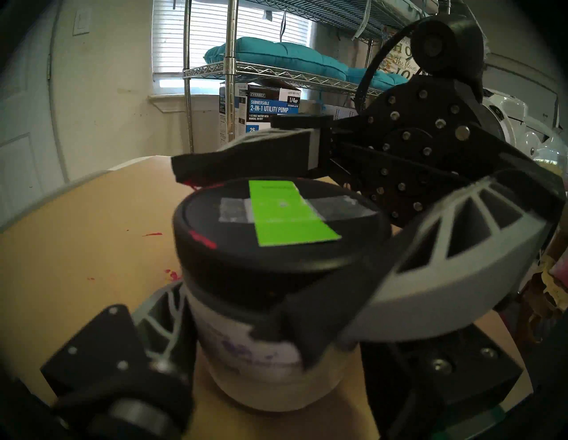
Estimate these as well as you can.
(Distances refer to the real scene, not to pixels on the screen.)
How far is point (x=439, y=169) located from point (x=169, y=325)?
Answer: 134 mm
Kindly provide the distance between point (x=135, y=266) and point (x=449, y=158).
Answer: 202 mm
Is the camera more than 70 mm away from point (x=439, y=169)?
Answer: yes
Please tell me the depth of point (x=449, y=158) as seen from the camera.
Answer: 90 mm
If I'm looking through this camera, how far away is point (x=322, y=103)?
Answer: 1296 mm
